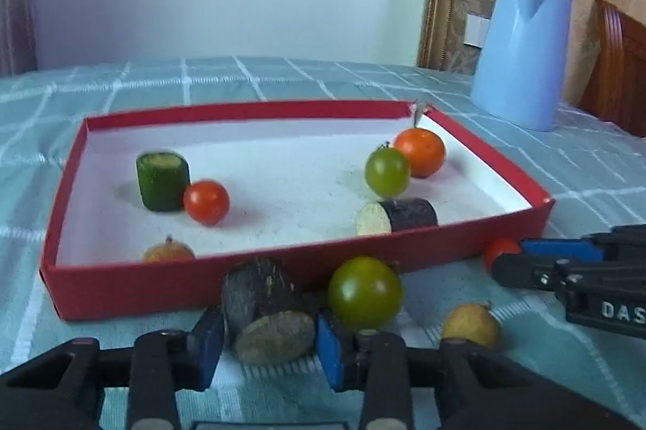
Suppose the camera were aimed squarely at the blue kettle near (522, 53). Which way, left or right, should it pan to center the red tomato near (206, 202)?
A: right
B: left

B: left

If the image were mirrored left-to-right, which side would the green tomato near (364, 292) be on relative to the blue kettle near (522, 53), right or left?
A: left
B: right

B: right

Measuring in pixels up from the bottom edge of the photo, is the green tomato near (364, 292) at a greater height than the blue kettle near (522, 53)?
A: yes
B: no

B: no

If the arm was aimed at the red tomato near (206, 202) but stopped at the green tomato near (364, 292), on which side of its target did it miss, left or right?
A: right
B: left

A: right

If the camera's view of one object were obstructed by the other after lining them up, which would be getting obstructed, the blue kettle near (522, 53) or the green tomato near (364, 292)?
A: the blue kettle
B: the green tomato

A: the blue kettle

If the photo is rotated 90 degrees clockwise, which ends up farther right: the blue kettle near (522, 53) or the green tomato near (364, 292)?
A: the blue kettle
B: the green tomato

A: the blue kettle

